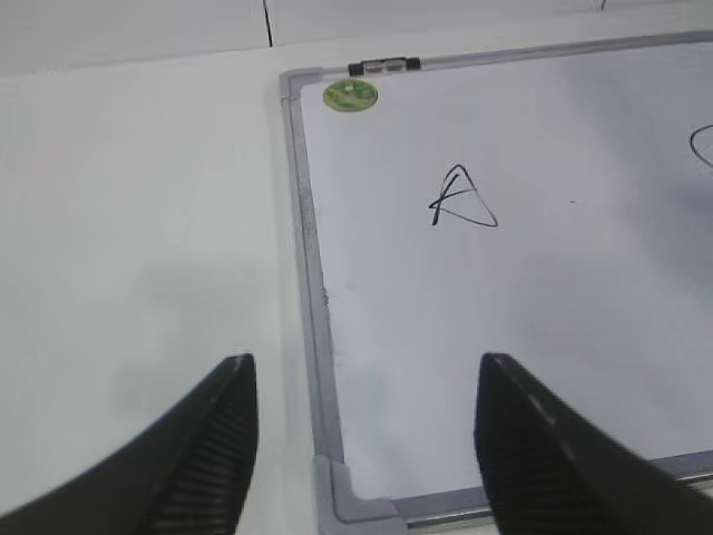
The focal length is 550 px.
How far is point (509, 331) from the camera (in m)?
0.315
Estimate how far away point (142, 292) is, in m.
0.345
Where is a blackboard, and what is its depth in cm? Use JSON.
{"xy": [306, 223], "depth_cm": 36.9}
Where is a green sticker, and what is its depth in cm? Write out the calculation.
Position in the image: (350, 96)
Edge pixels: (323, 95), (378, 95)
Span in the image = 378 - 323 = 55 px
Actual span: about 4.4 cm
Distance from the camera = focal length * actual span / span in the image = 550 * 4.4 / 55 = 44.0 cm
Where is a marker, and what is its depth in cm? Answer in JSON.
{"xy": [384, 68], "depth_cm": 46.0}
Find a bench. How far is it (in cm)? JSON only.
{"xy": [133, 200], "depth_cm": 38.9}
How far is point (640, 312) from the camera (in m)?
0.319
